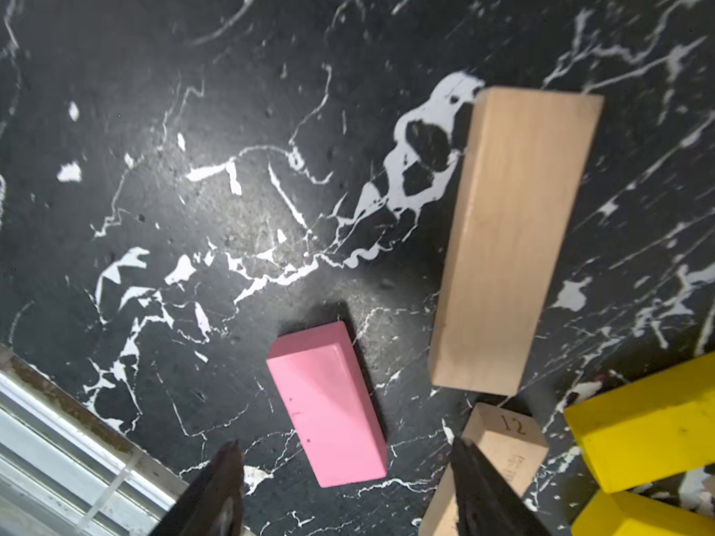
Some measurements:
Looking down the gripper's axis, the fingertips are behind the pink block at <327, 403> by 3.0 cm.
